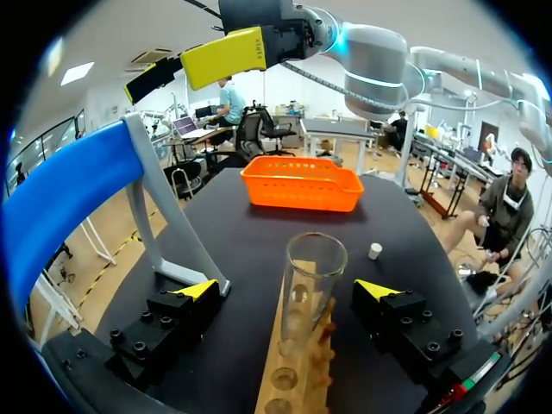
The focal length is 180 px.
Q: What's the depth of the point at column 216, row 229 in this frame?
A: 39 cm or so.
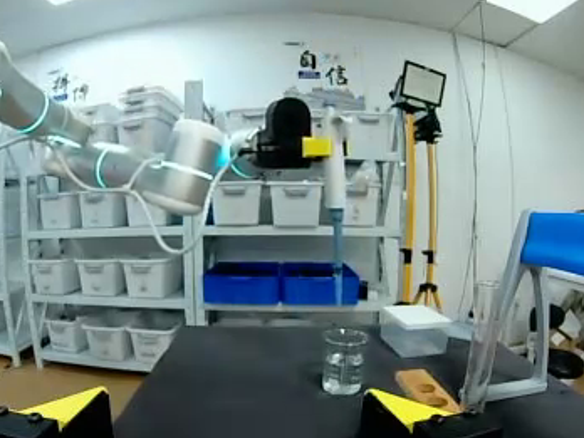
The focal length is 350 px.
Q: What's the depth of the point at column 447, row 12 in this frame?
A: 225 cm or so.
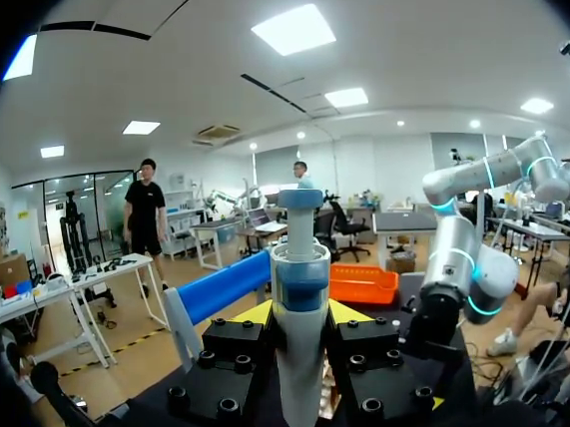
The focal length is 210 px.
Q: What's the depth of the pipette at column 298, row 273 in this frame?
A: 8 cm or so.
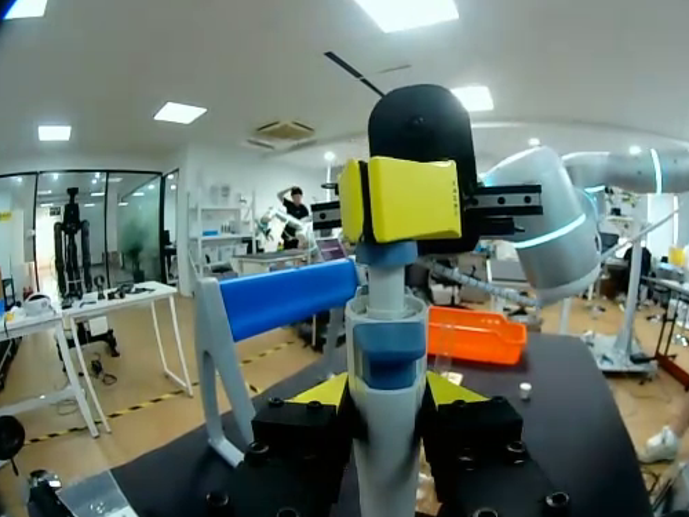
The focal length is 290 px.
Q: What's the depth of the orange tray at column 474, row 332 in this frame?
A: 63 cm or so.
